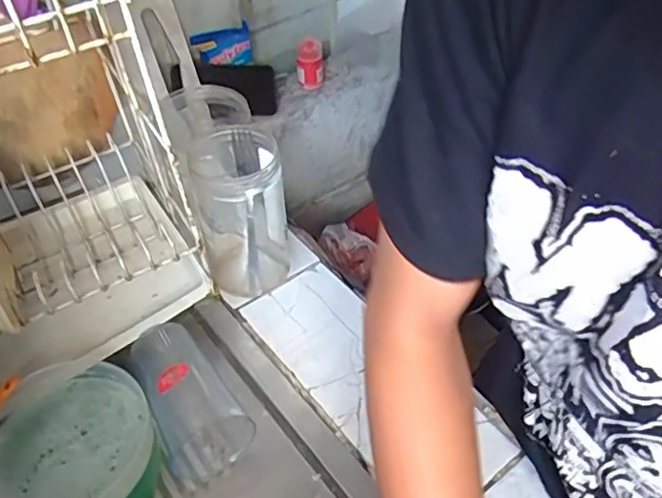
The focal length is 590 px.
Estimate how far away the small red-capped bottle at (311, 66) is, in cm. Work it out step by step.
Opposite edges: (309, 37), (310, 90)
Real size ≈ 8.5 cm
Size in the image = √((310 - 309)² + (90 - 37)²) = 53 px
Depth = focal length × real size / size in the image = 590 × 8.5 / 53 = 94.6 cm
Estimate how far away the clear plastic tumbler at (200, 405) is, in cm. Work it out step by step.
Opposite edges: (136, 339), (229, 466)
Real size ≈ 14.5 cm
Size in the image = √((229 - 136)² + (466 - 339)²) = 157 px
Depth = focal length × real size / size in the image = 590 × 14.5 / 157 = 54.5 cm
